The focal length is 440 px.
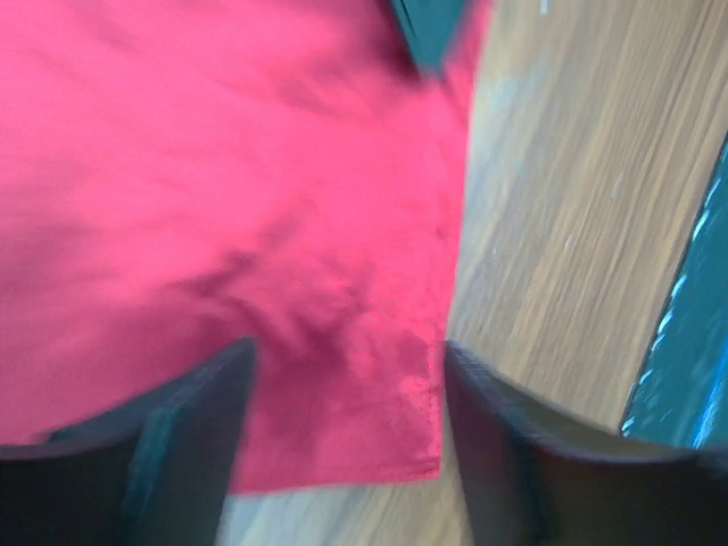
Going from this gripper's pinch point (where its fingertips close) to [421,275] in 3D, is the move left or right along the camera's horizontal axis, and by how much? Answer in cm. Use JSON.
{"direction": "right", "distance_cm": 3.2}

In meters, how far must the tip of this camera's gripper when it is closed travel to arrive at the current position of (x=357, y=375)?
0.063

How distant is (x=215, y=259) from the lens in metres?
0.183

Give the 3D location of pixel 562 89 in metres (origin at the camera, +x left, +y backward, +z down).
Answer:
(-0.104, -0.240, -0.102)

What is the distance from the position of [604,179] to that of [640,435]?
16.1cm

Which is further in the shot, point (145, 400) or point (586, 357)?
point (586, 357)

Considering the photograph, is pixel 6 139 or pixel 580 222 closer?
pixel 6 139

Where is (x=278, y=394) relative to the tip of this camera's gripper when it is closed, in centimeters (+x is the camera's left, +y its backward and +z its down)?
(3.3, -4.7, 2.7)

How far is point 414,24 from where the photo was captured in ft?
0.575

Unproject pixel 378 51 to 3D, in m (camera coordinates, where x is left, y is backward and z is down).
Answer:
(-0.003, -0.201, -0.103)

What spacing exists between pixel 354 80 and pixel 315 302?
0.101 metres

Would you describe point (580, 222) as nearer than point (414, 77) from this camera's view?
No

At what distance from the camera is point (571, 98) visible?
0.243m

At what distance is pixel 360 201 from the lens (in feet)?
0.666

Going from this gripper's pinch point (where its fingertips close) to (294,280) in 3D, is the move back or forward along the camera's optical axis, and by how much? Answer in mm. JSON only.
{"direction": "forward", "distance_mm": 47}

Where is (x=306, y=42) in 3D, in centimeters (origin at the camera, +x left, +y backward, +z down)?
(2.8, -19.1, -10.1)

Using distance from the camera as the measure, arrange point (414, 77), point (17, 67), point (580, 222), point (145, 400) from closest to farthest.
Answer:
1. point (145, 400)
2. point (17, 67)
3. point (414, 77)
4. point (580, 222)

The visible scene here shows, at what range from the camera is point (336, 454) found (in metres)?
0.208

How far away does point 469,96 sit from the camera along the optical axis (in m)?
0.219

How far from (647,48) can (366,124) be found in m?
0.188

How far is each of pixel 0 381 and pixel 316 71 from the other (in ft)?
0.569

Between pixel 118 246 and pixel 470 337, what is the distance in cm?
16.6

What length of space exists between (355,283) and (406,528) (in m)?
0.129

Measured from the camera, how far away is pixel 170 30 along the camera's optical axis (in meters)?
0.173

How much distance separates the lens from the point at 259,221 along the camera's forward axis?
0.618 ft

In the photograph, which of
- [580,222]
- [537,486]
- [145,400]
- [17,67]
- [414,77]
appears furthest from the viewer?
[580,222]

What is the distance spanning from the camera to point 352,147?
0.200 meters
